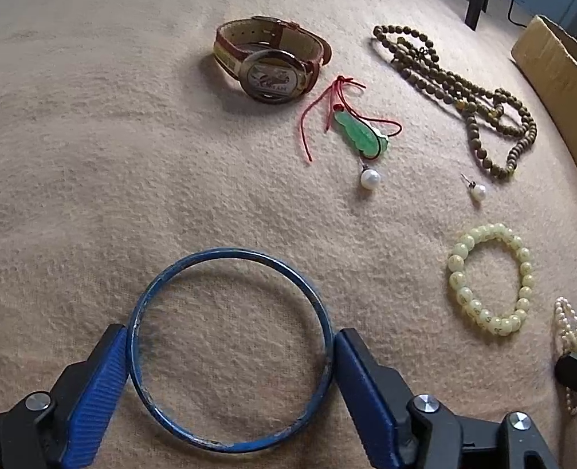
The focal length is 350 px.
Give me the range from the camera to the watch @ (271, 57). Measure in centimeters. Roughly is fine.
I'd estimate 15 centimeters.
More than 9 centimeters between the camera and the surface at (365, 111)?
yes
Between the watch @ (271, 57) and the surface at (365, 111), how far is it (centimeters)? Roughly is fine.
Roughly 6 centimeters in a straight line.
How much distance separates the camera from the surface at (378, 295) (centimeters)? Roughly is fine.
That's 14 centimeters.
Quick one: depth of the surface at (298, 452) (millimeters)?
Estimated at 104 millimeters.
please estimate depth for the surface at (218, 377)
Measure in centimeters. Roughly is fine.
It's about 11 centimeters away.
